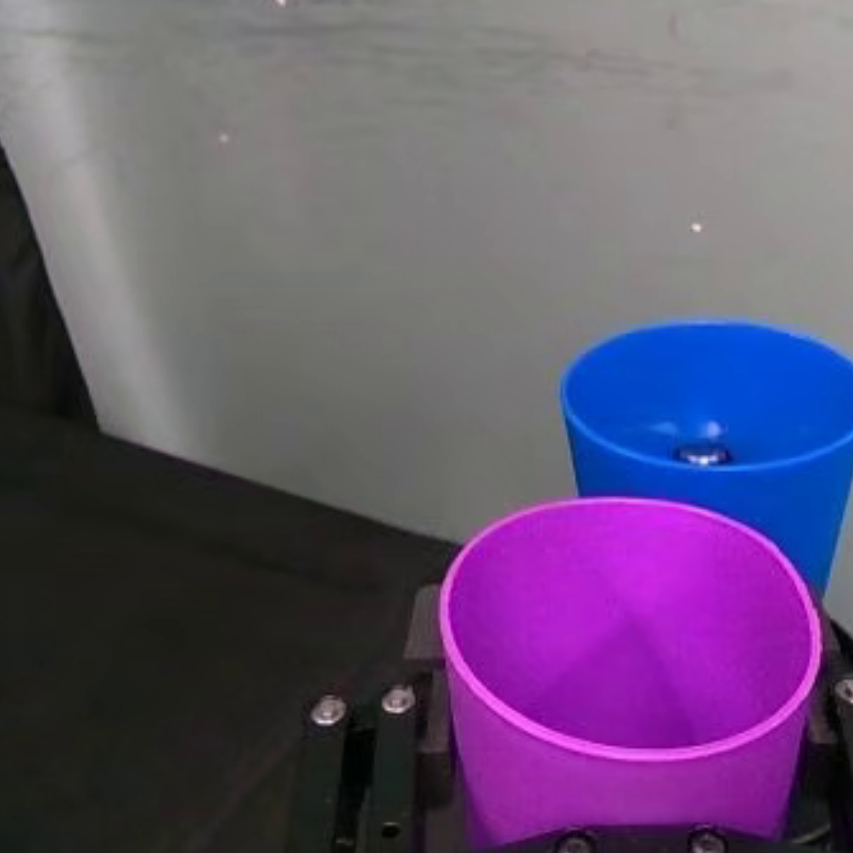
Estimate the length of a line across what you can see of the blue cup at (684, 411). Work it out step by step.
Physical size ≈ 6.3 cm
Edge pixels: (571, 366), (852, 478)
Apparent size = sqrt((852 - 571)^2 + (478 - 366)^2) = 302 px
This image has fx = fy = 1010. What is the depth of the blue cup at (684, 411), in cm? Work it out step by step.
Distance from the camera = focal length * physical size / apparent size = 1010 * 6.3 / 302 = 21.1 cm
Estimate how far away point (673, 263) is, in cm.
67.6
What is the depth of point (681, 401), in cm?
23.3
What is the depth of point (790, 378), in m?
0.22
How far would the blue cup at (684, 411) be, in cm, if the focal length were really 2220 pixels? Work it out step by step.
Distance from the camera = focal length * physical size / apparent size = 2220 * 6.3 / 302 = 46.3 cm
